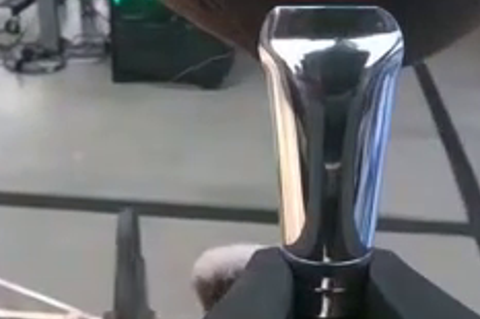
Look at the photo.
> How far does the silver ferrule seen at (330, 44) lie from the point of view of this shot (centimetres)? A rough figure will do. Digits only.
9
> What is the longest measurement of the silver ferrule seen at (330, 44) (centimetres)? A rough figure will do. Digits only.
4
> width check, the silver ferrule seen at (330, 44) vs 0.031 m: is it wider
No
